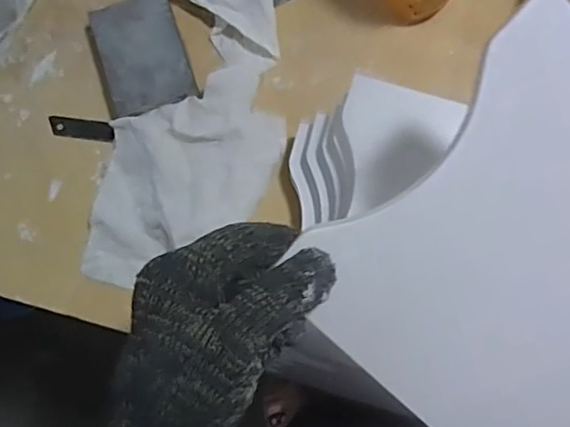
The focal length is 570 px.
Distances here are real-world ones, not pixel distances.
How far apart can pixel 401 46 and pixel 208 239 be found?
0.997ft

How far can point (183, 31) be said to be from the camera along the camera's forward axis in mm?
528

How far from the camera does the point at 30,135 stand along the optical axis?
1.684 ft

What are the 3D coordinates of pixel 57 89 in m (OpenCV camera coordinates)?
(-0.196, -0.109, 0.519)

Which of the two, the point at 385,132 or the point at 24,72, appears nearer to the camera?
the point at 385,132

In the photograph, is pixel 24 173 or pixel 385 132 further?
pixel 24 173

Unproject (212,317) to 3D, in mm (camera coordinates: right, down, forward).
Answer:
(-31, 46, 259)

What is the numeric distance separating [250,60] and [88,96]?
14.6 centimetres

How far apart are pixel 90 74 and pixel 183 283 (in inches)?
12.64

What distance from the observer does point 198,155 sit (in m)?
0.455

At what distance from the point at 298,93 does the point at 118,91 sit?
151 millimetres

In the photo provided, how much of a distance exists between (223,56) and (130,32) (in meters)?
0.081

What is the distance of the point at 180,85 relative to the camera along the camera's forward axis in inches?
19.02

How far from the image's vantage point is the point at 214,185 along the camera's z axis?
451 millimetres

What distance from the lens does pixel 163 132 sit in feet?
1.536

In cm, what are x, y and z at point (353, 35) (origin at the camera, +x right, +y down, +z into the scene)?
(6.3, -15.8, 50.5)

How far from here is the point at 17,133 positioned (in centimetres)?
51.5

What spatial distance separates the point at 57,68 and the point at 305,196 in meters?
0.256

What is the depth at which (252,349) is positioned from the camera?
0.257 m

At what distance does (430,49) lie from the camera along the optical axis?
0.491m
